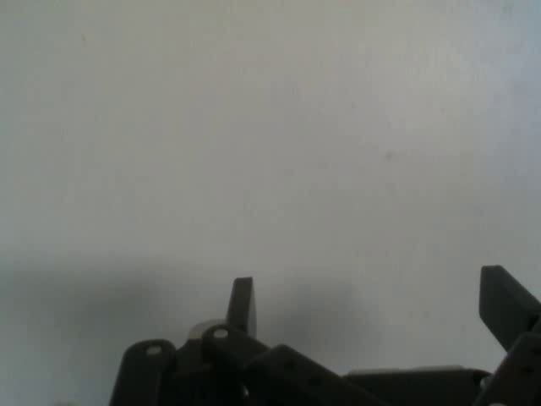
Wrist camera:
(1) Depth of the surface at x=252, y=145 from the viewer in inches? No need to be exact.
Solution: 11
(2) What's the spatial distance between the surface at x=252, y=145 and the surface at x=352, y=27 in inches? No need to be exact.
Solution: 3
(3) Between the surface at x=480, y=107 and the surface at x=391, y=106, what's the distance in inches? No need to be exact.
Solution: 2
(4) Range to the surface at x=245, y=263 in inches? No need to be exact.
Solution: 11
(5) What is the distance between the camera and the surface at x=391, y=106 in inches? No need to be exact.
Solution: 11
